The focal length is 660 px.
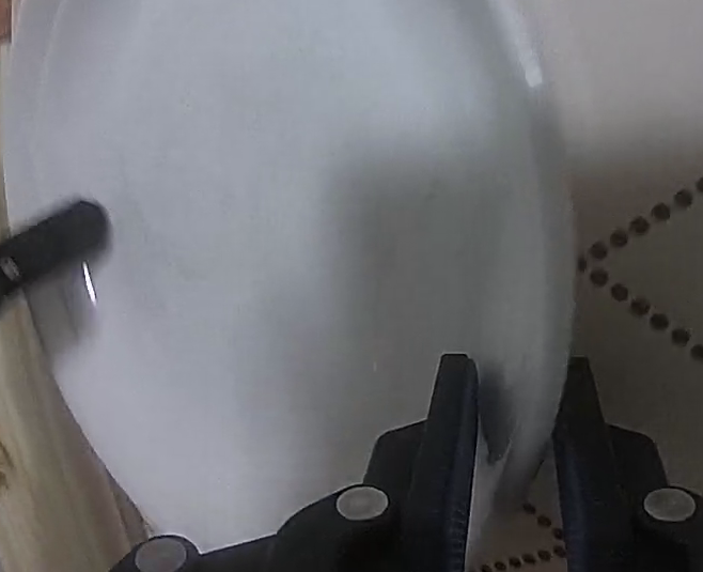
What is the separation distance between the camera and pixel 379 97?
0.396ft

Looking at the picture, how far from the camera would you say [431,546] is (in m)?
0.075

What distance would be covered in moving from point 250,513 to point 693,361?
12.7 cm

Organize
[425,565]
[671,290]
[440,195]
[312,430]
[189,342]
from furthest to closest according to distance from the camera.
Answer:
[189,342] > [312,430] > [440,195] > [671,290] > [425,565]

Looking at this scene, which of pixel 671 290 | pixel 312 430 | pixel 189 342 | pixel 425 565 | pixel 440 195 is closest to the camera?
pixel 425 565

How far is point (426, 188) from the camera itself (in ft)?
0.387

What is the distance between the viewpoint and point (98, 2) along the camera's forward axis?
0.537ft

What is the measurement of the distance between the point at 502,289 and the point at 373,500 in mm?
46

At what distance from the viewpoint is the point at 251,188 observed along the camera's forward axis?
146 mm

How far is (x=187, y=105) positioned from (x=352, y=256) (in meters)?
0.060

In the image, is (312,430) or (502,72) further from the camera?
(312,430)

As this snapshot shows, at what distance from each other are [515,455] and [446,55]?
70mm

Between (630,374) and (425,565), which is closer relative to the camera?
(425,565)

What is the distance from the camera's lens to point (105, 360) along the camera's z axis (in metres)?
0.204

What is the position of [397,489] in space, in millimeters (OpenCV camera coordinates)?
(5, 27, 86)

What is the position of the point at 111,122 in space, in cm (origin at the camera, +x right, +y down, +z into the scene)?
(-7.0, -4.4, 17.6)

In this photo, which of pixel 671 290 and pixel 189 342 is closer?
pixel 671 290

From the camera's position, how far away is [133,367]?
0.647ft

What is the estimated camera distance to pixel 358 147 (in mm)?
126

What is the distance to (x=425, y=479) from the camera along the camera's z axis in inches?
3.35

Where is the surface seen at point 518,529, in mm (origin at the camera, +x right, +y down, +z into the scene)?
(33, 52, 130)

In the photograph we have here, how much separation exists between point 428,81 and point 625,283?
0.050m

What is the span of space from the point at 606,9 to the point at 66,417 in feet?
0.842
